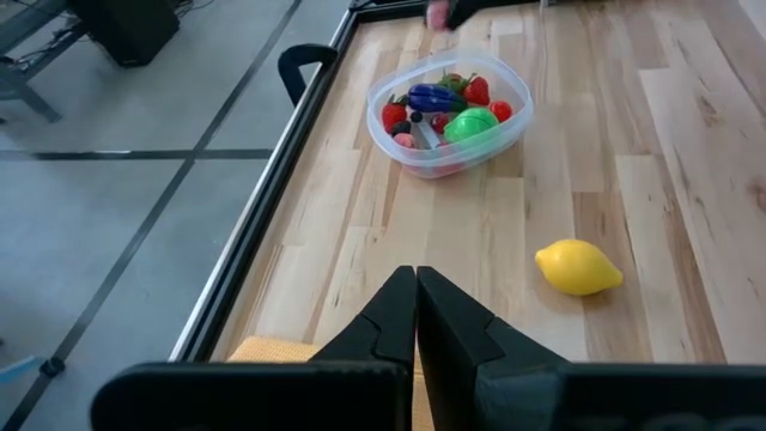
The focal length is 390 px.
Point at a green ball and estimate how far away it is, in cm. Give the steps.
Location: (472, 122)
Opposite edges: (444, 135), (491, 112)
Size in the image = sqrt((491 - 444)^2 + (135 - 112)^2) = 52 px
Physical size ≈ 5.5 cm
Depth = focal length * physical size / size in the image = 390 * 5.5 / 52 = 41.2 cm
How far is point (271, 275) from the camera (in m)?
0.398
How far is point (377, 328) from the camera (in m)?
0.068
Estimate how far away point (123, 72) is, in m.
3.020
